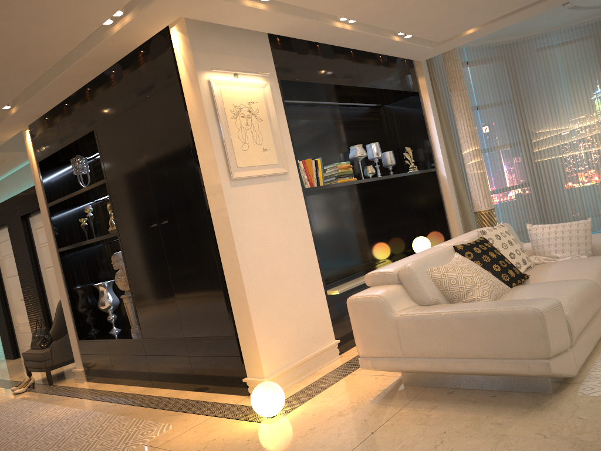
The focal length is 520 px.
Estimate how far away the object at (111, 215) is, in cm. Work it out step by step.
Edge pixels: (109, 201), (111, 232)
Real size ~ 30.1 cm
Size in pixels = sqrt((111 - 109)**2 + (232 - 201)**2) = 31 px
Distance from the camera = focal length * real size / size in pixels = 520 * 30.1 / 31 = 504.9 cm
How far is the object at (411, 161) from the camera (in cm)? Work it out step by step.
Edge pixels: (406, 147), (413, 171)
Real size ~ 29.0 cm
Size in pixels = sqrt((413 - 406)**2 + (171 - 147)**2) = 25 px
Distance from the camera = focal length * real size / size in pixels = 520 * 29.0 / 25 = 603.2 cm
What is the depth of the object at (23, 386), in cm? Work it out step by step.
Edge pixels: (12, 392), (34, 379)
Real size ~ 27.3 cm
Size in pixels = sqrt((34 - 12)**2 + (392 - 379)**2) = 26 px
Distance from the camera = focal length * real size / size in pixels = 520 * 27.3 / 26 = 546.0 cm
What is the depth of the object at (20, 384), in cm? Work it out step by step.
Edge pixels: (11, 391), (30, 377)
Real size ~ 25.4 cm
Size in pixels = sqrt((30 - 11)**2 + (391 - 377)**2) = 24 px
Distance from the camera = focal length * real size / size in pixels = 520 * 25.4 / 24 = 550.3 cm
